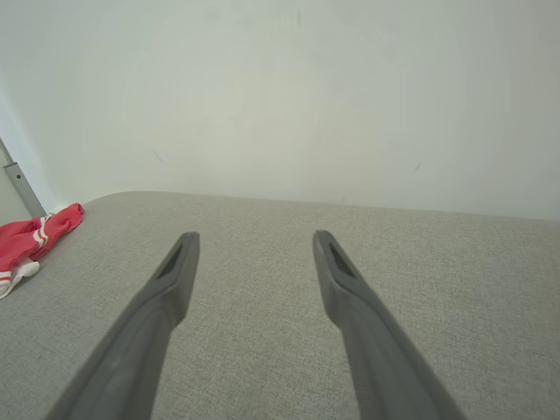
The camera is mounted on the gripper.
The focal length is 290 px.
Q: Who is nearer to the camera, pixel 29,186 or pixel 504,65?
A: Pixel 504,65, it seems.
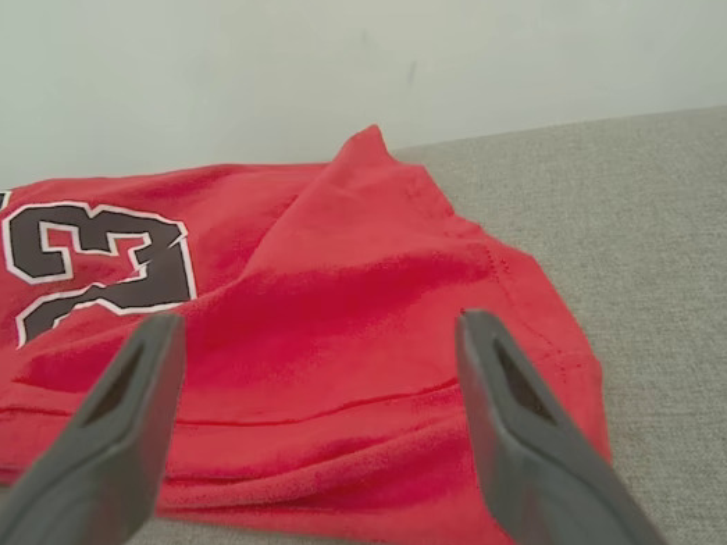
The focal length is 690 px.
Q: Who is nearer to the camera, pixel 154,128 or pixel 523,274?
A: Pixel 523,274, it seems.
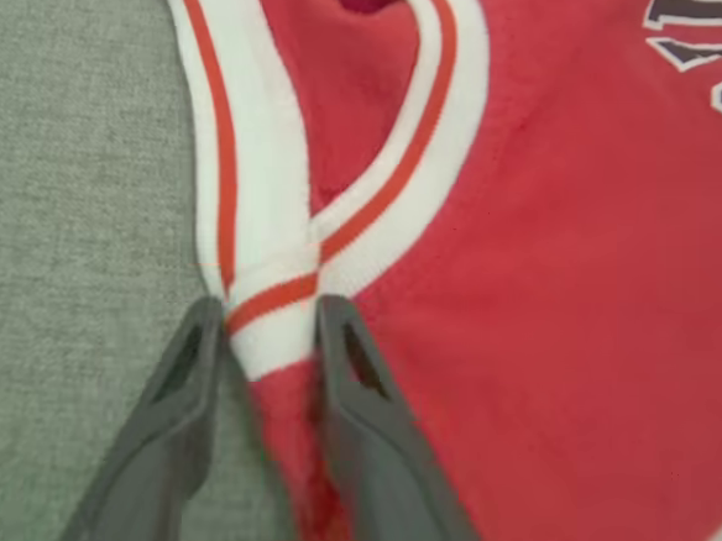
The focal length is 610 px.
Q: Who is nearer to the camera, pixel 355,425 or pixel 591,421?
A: Pixel 355,425, it seems.
